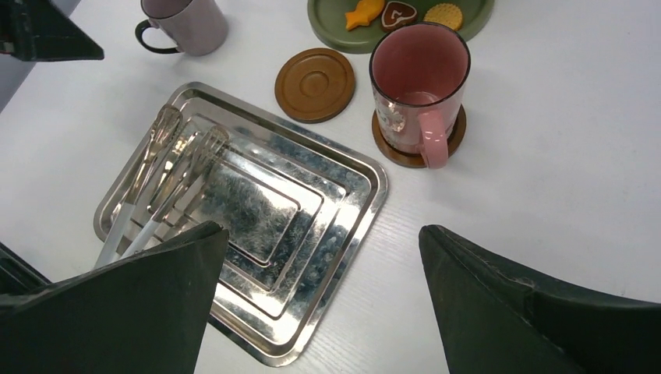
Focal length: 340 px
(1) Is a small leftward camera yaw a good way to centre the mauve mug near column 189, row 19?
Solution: yes
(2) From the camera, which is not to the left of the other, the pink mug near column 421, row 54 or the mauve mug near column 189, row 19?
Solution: the pink mug
